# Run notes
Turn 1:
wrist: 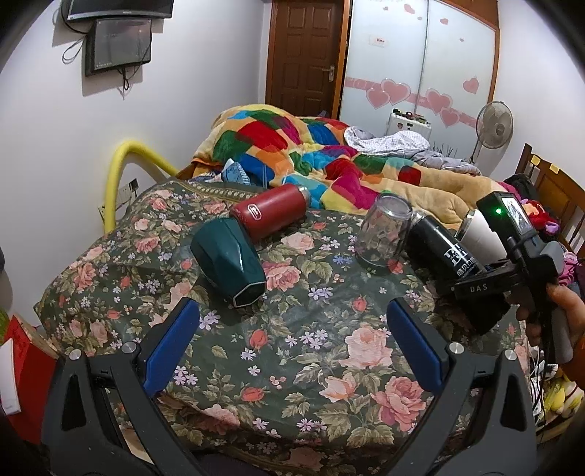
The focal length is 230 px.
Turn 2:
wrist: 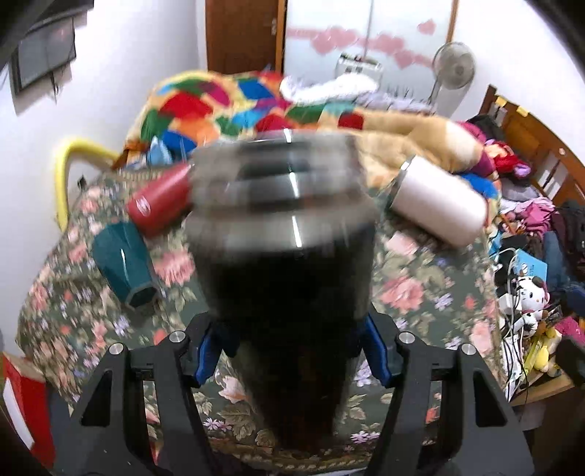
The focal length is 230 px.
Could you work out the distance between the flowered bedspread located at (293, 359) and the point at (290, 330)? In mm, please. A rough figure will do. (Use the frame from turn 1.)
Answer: 33
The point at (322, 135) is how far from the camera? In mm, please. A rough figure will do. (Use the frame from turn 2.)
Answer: 64
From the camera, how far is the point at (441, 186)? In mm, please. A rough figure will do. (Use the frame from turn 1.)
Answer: 630
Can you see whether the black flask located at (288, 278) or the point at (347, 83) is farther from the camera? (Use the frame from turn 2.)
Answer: point at (347, 83)
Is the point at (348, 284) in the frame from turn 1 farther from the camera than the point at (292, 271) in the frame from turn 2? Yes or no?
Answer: Yes
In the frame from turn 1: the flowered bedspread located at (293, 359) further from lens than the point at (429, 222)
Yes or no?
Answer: No
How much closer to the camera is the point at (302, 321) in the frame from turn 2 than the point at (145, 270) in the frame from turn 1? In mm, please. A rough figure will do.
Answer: 236
